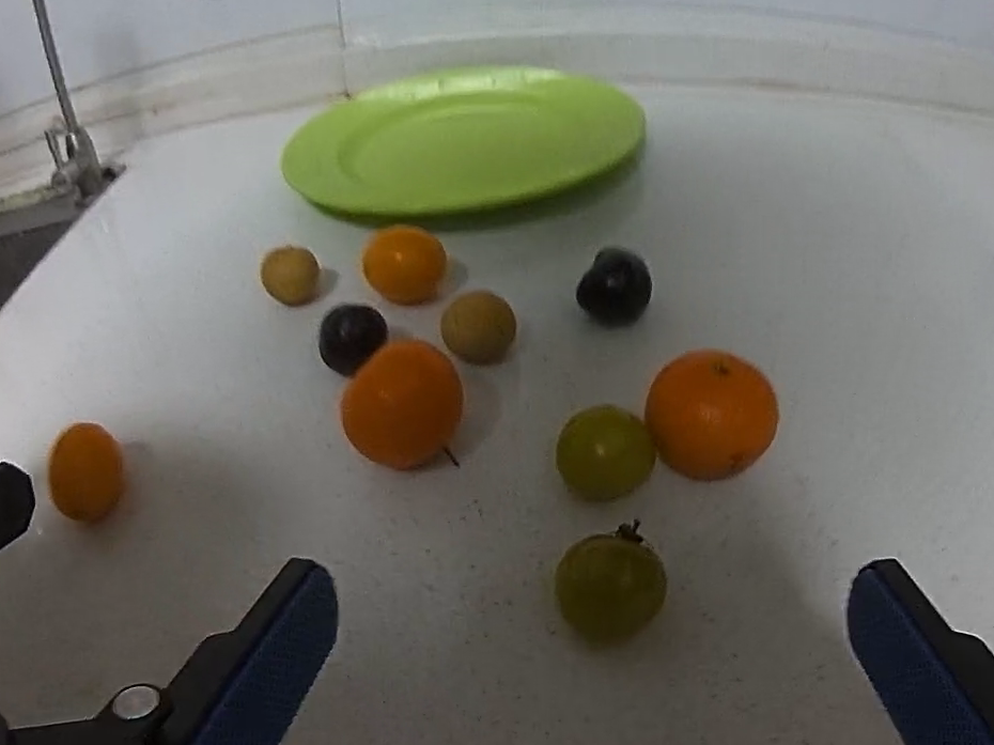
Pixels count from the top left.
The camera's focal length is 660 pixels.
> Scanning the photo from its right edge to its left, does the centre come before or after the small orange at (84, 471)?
before
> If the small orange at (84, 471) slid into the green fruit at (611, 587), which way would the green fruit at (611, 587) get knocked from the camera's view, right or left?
right
